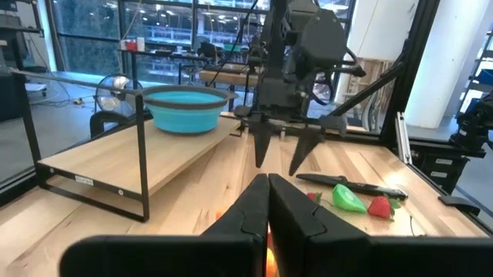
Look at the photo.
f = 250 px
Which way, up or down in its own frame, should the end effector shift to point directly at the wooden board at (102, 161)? down
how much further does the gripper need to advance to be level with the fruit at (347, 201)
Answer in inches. about 10.3 inches
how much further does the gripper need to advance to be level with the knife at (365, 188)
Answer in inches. about 12.7 inches
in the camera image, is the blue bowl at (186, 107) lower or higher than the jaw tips higher
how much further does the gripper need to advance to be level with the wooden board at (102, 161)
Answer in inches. about 10.9 inches
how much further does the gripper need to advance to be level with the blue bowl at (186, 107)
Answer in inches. about 15.4 inches
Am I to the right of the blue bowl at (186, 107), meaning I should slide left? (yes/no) yes
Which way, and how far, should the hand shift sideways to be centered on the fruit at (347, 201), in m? right by 0.154 meters
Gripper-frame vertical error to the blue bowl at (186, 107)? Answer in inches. down by 2.0 inches
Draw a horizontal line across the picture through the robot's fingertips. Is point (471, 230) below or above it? below
